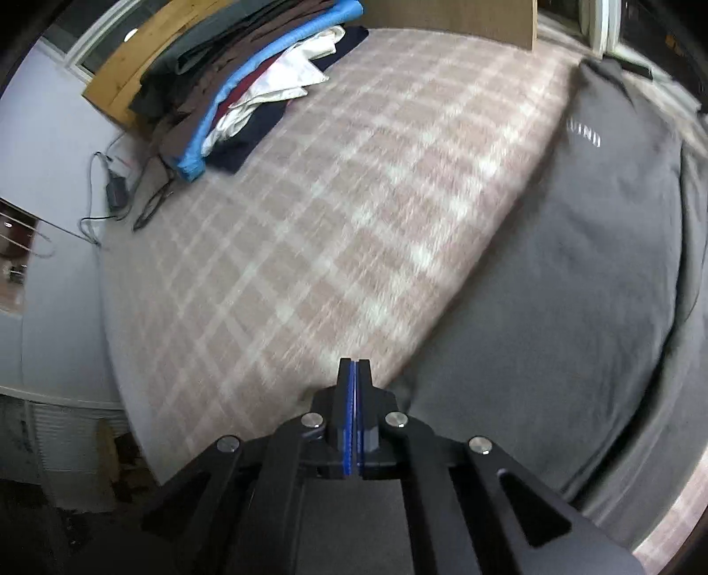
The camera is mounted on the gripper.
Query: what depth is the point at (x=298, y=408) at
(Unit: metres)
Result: About 0.159 m.
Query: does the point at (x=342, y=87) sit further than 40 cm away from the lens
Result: Nope.
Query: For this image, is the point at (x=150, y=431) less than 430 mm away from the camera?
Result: Yep.
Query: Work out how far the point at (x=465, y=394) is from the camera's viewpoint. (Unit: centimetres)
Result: About 12.5 cm.
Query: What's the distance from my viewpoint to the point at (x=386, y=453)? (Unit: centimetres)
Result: About 6.8 cm.
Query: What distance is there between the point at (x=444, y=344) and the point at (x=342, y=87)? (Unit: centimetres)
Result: About 26.7 cm.
